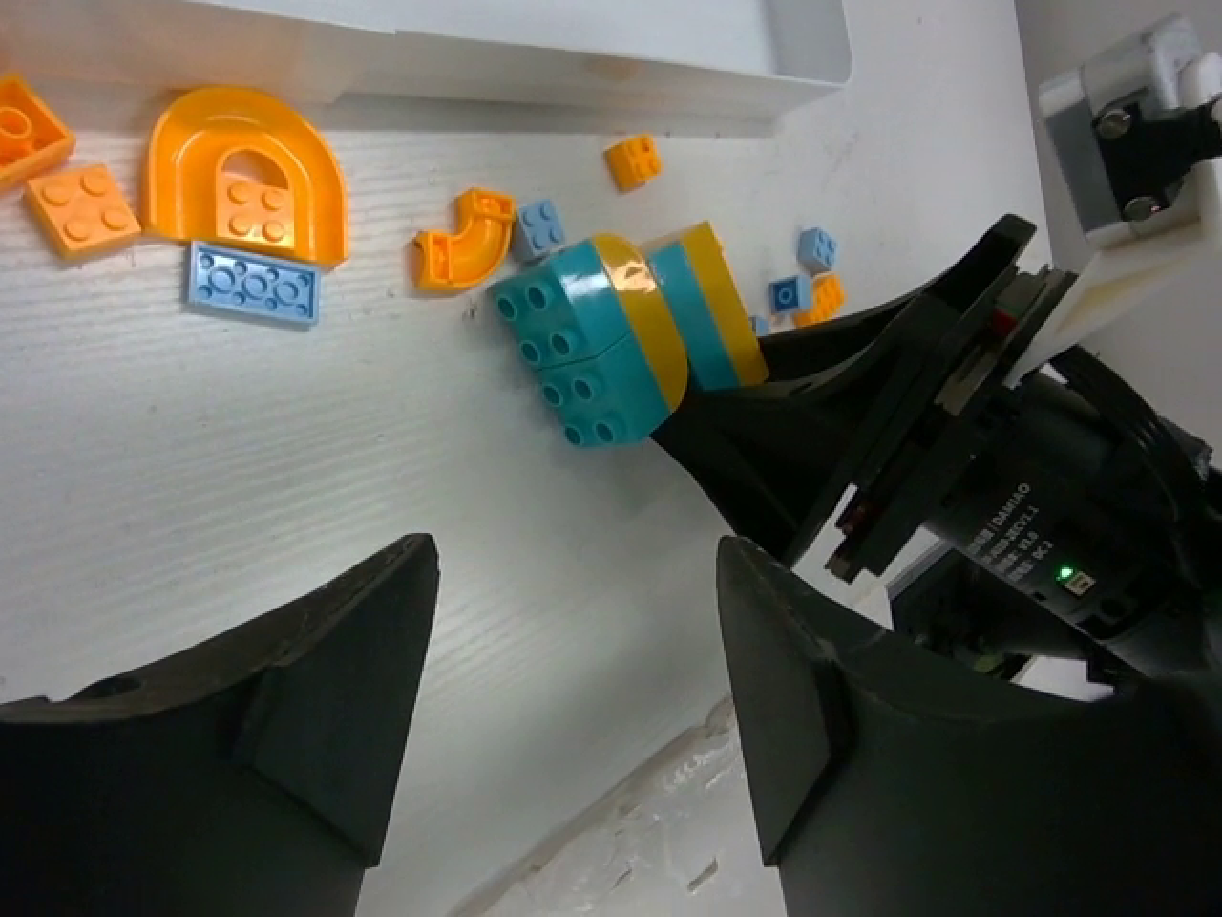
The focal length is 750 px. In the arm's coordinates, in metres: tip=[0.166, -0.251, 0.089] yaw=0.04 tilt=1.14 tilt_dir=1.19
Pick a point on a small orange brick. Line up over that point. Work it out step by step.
Small orange brick: pixel (636, 159)
Going straight down, the gripper lands at: (393, 548)
Gap right in the picture ≈ 0.087 m
Gap up in the picture ≈ 0.142 m
Picture right, in the arm's axes = (cos(yaw), sin(yaw)) = (cos(0.04), sin(0.04)) = (0.999, 0.040)
Picture up, in the arm's axes = (-sin(yaw), cos(yaw)) = (-0.040, 0.999)
Move = gap right × picture right + gap up × picture up = 0.087 × (0.999, 0.040) + 0.142 × (-0.040, 0.999) = (0.081, 0.145) m
Target = tip + move = (0.166, -0.251) + (0.081, 0.145) = (0.247, -0.106) m
Distance to move = √(0.081² + 0.145²) = 0.166 m
Already lined up (within 0.02 m)? 0.166 ≥ 0.02, so no
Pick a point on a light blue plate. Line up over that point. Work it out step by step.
Light blue plate: pixel (252, 283)
Going straight down, the gripper lands at: (393, 548)
Gap right in the picture ≈ -0.042 m
Gap up in the picture ≈ 0.068 m
Picture right, in the arm's axes = (cos(yaw), sin(yaw)) = (cos(0.04), sin(0.04)) = (0.999, 0.040)
Picture up, in the arm's axes = (-sin(yaw), cos(yaw)) = (-0.040, 0.999)
Move = gap right × picture right + gap up × picture up = -0.042 × (0.999, 0.040) + 0.068 × (-0.040, 0.999) = (-0.045, 0.066) m
Target = tip + move = (0.166, -0.251) + (-0.045, 0.066) = (0.121, -0.185) m
Distance to move = √((-0.045)² + 0.066²) = 0.080 m
Already lined up (within 0.02 m)? 0.080 ≥ 0.02, so no
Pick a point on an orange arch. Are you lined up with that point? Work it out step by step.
Orange arch: pixel (251, 115)
Going straight down, the gripper lands at: (393, 548)
Gap right in the picture ≈ -0.046 m
Gap up in the picture ≈ 0.110 m
Picture right, in the arm's axes = (cos(yaw), sin(yaw)) = (cos(0.04), sin(0.04)) = (0.999, 0.040)
Picture up, in the arm's axes = (-sin(yaw), cos(yaw)) = (-0.040, 0.999)
Move = gap right × picture right + gap up × picture up = -0.046 × (0.999, 0.040) + 0.110 × (-0.040, 0.999) = (-0.050, 0.108) m
Target = tip + move = (0.166, -0.251) + (-0.050, 0.108) = (0.116, -0.143) m
Distance to move = √((-0.050)² + 0.108²) = 0.119 m
Lined up (within 0.02 m)? 0.119 ≥ 0.02, so no
